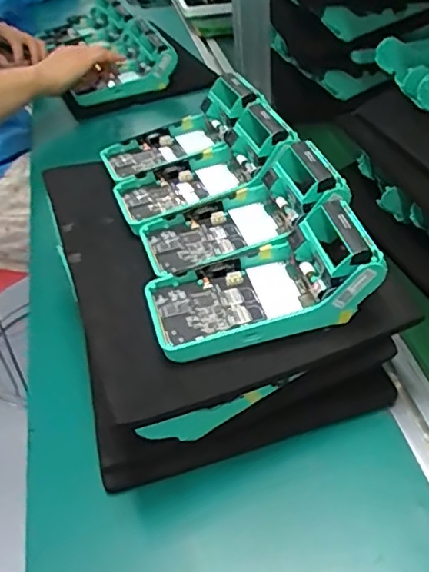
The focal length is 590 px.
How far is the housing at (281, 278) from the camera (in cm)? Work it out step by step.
Edge pixels: (158, 344), (374, 243)
True size ≈ 18.0 cm
Size in pixels = √((374 - 158)² + (344 - 243)²) = 238 px
Distance from the camera = focal length × true size / size in pixels = 590 × 18.0 / 238 = 44.6 cm
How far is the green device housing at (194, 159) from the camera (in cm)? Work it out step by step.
Edge pixels: (115, 195), (285, 124)
True size ≈ 17.5 cm
Size in pixels = √((285 - 115)² + (195 - 124)²) = 184 px
Distance from the camera = focal length × true size / size in pixels = 590 × 17.5 / 184 = 56.1 cm
